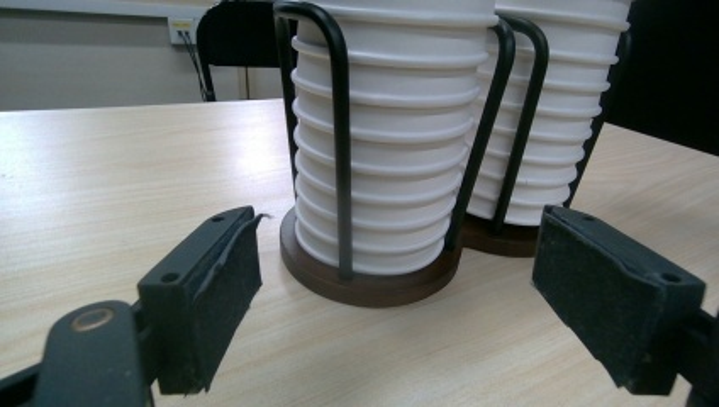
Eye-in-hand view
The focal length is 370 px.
Identify the one closer to the camera: the holder bases near 373,287 or the cups near 399,134.
The nearer one is the cups.
Identify the one closer to the camera: the spot at pixel 222,50 or the spot at pixel 211,175.
The nearer one is the spot at pixel 211,175.
Identify the one closer to the camera: the spot at pixel 87,285 or the spot at pixel 665,255.
The nearer one is the spot at pixel 87,285.
Identify the one closer to the camera: the spot at pixel 284,53 or the spot at pixel 370,160.
The nearer one is the spot at pixel 370,160.
Is it more than 3 in from the camera to the spot at pixel 499,331?
yep
Now find how far the holder bases near 373,287 is from the spot at pixel 284,53. [inches]
4.9 in or so.
